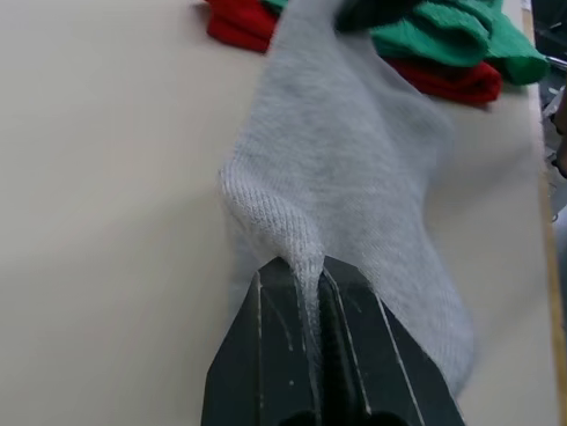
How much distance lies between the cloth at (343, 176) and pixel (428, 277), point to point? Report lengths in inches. roughly 1.4 inches
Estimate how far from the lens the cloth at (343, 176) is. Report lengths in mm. roughly 129 millimetres
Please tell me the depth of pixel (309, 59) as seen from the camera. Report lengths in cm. roughly 15.7 centimetres
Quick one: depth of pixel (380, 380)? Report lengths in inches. roughly 2.4 inches
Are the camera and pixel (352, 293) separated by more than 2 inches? yes
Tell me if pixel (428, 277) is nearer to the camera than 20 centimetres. yes
